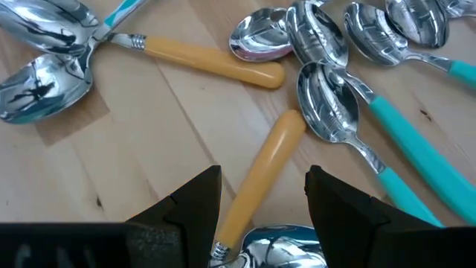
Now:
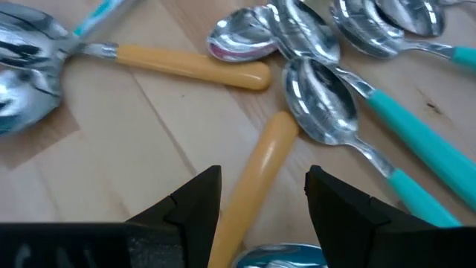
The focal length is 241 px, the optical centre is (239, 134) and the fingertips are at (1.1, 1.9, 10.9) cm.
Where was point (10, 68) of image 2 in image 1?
[47, 53]
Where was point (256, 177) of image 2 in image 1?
[266, 165]
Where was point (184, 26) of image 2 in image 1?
[207, 22]
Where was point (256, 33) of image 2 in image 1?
[276, 35]
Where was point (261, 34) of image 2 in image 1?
[280, 36]
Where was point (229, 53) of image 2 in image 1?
[249, 53]
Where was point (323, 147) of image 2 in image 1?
[325, 143]
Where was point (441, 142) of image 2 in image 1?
[428, 146]
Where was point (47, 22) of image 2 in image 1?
[84, 12]
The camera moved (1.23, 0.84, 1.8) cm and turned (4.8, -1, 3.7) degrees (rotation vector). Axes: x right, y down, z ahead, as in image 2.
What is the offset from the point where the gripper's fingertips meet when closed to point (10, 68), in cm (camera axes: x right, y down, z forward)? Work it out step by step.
In image 1: (47, 53)
Lens distortion: small
With the camera's turn undone = (47, 53) rotated by (-4.8, 1, -3.7) degrees = (54, 88)
Parallax in x = 54 - 10 = 44 px
Pixels from centre = 54 - 239 = -185 px
Depth = (focal length * move right - pixels from centre * move ahead) / parallax = (241 * 1.23 - (-185) * 1.8) / 44 = (296.43 - (-333)) / 44 = 629.43 / 44 = 14.3 cm
Right of the camera = (x - centre x) * depth / focal length = (10 - 239) * 14.3 / 241 = -13.6 cm
Down from the camera = (y - centre y) * depth / focal length = (68 - 134) * 14.3 / 241 = -3.9 cm
From the fingertips = (right, down, depth) - fingertips = (-13.6, -3.9, 14.3) - (1.1, 1.9, 10.9) = (-14.7, -5.8, 3.4) cm
Would closing now pinch that exact spot? no
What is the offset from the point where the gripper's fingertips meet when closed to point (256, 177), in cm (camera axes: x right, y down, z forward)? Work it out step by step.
In image 1: (266, 165)
Lens distortion: small
With the camera's turn undone = (266, 165) rotated by (-4.8, 1, -3.7) degrees = (273, 184)
Parallax in x = 273 - 256 = 17 px
Pixels from centre = 273 - 239 = 34 px
Depth = (focal length * move right - pixels from centre * move ahead) / parallax = (241 * 1.23 - 34 * 1.8) / 17 = (296.43 - 61.2) / 17 = 235.23 / 17 = 13.8 cm
Right of the camera = (x - centre x) * depth / focal length = (256 - 239) * 13.8 / 241 = 1.0 cm
Down from the camera = (y - centre y) * depth / focal length = (177 - 134) * 13.8 / 241 = 2.5 cm
From the fingertips = (right, down, depth) - fingertips = (1.0, 2.5, 13.8) - (1.1, 1.9, 10.9) = (-0.1, 0.6, 2.9) cm
Would closing now pinch that exact spot? no
